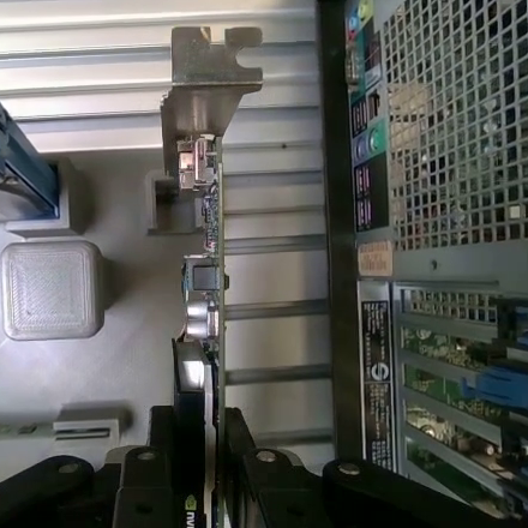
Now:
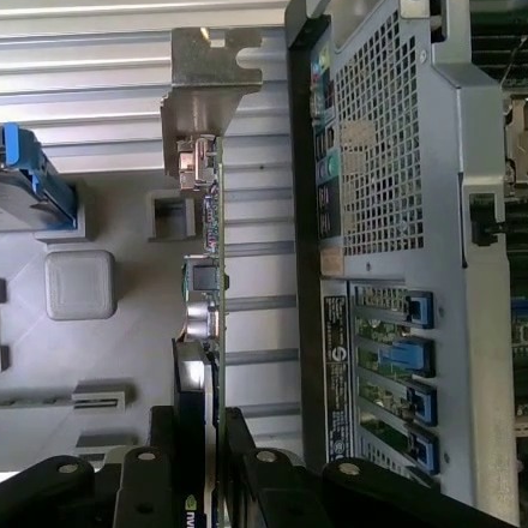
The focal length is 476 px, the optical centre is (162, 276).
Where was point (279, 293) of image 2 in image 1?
[304, 297]
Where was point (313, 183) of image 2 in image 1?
[349, 163]
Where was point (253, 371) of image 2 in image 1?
[273, 391]
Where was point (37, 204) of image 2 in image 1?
[3, 184]
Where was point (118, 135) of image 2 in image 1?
[111, 106]
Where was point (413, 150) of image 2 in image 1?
[516, 102]
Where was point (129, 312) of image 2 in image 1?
[123, 321]
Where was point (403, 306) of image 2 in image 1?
[495, 318]
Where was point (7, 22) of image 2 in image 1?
out of view
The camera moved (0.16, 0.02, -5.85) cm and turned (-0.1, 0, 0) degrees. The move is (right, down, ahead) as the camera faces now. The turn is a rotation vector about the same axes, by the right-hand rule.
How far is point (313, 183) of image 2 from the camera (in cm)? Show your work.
In image 1: (349, 163)
Lens distortion: small
With the camera's turn undone = (349, 163) rotated by (0.1, 0, 0) degrees = (349, 162)
Disparity in x = 349 - 313 = 36 px
Pixels from centre = 349 - 162 = 187 px
Depth = (focal length * move right - pixels from centre * move ahead) / disparity = (476 * 0.16 - 187 * (-5.85)) / 36 = (76.16 - (-1093.95)) / 36 = 1170.11 / 36 = 32.5 cm
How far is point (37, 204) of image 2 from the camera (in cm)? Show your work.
In image 1: (3, 184)
Lens distortion: small
With the camera's turn undone = (3, 184) rotated by (0.1, 0, 0) degrees = (3, 183)
Disparity in x = 3 - 37 = -34 px
Pixels from centre = 3 - 162 = -159 px
Depth = (focal length * move right - pixels from centre * move ahead) / disparity = (476 * 0.16 - (-159) * (-5.85)) / (-34) = (76.16 - 930.15) / (-34) = -853.99 / (-34) = 25.1 cm
